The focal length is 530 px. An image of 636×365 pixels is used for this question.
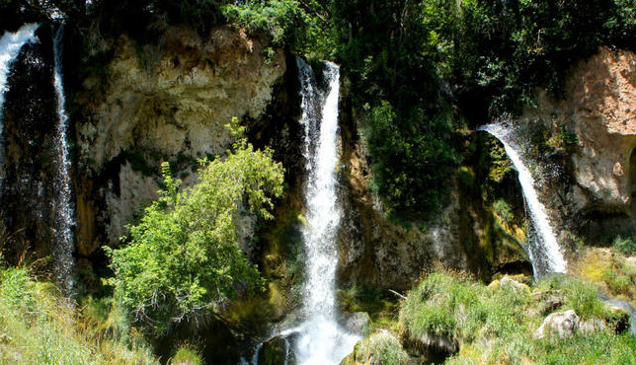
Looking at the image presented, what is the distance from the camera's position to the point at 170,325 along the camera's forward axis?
11.9 m

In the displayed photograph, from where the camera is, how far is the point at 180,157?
15.5m

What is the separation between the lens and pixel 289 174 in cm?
1579

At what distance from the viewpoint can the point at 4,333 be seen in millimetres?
7145

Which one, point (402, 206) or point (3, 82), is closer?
point (3, 82)

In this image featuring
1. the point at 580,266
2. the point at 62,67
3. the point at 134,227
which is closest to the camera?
the point at 134,227

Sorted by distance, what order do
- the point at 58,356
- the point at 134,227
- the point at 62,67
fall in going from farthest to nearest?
the point at 62,67 → the point at 134,227 → the point at 58,356

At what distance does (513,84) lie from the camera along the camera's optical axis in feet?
59.2

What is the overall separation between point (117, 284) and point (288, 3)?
9.16m

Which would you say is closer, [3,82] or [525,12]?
[3,82]

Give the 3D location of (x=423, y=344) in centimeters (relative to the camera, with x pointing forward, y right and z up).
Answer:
(1140, 228, -353)

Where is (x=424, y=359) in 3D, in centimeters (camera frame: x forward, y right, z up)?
(1131, 228, -383)

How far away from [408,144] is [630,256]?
8099 mm

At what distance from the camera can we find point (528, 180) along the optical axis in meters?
17.4

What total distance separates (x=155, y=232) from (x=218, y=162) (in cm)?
225

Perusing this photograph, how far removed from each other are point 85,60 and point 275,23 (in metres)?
5.31

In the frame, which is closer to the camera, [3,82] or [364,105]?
[3,82]

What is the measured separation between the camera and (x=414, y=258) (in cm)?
1510

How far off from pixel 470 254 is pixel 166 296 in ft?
28.7

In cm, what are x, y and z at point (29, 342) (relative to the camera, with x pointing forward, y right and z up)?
(715, -407, -226)

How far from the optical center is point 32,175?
42.5 ft

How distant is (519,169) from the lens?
17421 mm

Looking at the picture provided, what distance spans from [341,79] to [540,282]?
8.19m
